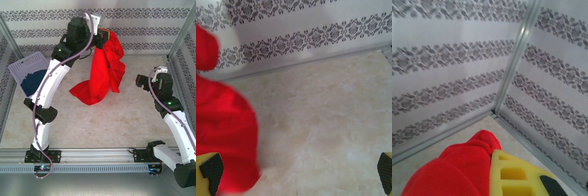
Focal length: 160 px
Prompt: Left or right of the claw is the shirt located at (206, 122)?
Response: Left

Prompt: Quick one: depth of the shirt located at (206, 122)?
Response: 8.9 inches

